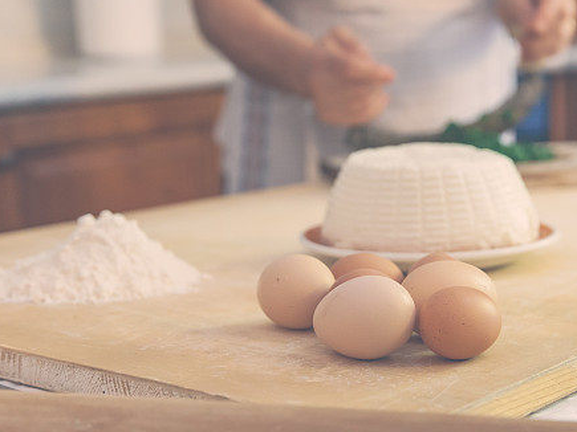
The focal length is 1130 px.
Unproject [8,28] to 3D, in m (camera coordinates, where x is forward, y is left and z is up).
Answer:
(3.06, 0.74, 0.50)

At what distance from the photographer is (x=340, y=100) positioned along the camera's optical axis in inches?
54.7

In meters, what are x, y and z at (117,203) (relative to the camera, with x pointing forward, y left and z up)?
(2.53, 0.38, 0.03)

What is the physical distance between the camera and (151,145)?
2.58m

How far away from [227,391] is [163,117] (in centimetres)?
193

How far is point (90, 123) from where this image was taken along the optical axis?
7.93ft

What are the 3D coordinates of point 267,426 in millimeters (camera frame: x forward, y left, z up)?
(580, 11, -108)

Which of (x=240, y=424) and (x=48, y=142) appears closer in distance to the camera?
(x=240, y=424)

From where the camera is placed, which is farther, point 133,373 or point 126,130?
point 126,130

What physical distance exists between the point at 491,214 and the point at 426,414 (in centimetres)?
47

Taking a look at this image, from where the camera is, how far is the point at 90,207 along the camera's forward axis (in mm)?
2457

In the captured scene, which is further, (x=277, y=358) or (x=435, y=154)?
(x=435, y=154)

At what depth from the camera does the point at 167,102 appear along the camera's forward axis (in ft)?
8.52

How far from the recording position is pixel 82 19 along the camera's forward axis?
306 cm

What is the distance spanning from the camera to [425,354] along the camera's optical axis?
76 centimetres

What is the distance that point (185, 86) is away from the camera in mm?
2617

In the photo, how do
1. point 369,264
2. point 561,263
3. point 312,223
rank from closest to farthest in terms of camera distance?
point 369,264 → point 561,263 → point 312,223

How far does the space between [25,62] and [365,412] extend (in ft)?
8.17

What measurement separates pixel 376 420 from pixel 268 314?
270mm

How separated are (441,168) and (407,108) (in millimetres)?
834

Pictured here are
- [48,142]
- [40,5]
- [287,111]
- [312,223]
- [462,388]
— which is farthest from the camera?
[40,5]

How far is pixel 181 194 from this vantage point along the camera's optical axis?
2700mm

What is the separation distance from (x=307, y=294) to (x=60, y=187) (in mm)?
1657
